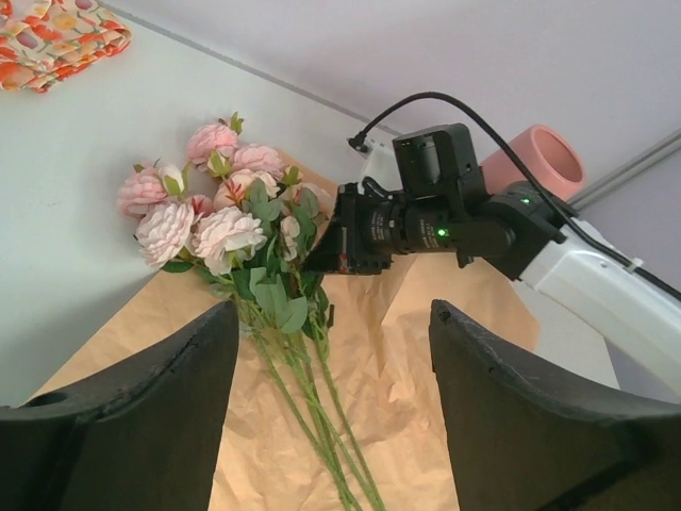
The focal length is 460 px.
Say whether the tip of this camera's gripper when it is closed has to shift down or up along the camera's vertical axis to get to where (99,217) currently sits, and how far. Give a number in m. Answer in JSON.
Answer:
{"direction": "up", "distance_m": 0.060}

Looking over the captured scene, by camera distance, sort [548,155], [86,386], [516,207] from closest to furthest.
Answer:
[86,386]
[516,207]
[548,155]

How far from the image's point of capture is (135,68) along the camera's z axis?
621mm

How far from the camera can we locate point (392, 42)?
0.72 meters

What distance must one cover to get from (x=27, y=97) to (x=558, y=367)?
2.048 ft

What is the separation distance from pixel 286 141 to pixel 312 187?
0.464ft

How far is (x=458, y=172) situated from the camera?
0.40 metres

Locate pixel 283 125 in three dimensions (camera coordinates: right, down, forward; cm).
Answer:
(-9.0, -20.5, 72.0)

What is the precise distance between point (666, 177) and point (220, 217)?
903mm

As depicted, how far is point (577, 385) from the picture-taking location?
81mm

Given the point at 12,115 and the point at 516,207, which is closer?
the point at 516,207

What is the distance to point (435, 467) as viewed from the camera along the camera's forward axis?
1.784 feet

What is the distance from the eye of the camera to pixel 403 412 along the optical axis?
563 millimetres

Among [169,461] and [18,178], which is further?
[18,178]

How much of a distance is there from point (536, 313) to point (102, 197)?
71.0cm

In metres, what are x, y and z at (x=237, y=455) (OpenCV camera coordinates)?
(-0.099, 0.193, 0.439)

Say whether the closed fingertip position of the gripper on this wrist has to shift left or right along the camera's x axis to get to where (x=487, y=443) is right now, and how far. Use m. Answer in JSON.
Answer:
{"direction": "right", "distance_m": 0.033}

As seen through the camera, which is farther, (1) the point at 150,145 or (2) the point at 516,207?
(1) the point at 150,145

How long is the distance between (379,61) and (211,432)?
0.74m

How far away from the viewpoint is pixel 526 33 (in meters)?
0.71

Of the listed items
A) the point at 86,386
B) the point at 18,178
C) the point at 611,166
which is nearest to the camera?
the point at 86,386

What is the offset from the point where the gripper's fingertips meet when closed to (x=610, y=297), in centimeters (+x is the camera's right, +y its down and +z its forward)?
(21.1, 1.4, 20.3)

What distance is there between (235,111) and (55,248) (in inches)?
12.98

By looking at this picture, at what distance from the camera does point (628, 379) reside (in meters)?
0.86

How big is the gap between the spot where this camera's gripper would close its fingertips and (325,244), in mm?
370

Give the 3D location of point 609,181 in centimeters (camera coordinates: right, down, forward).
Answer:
(59.3, -16.3, 100.8)

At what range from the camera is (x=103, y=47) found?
0.59 metres
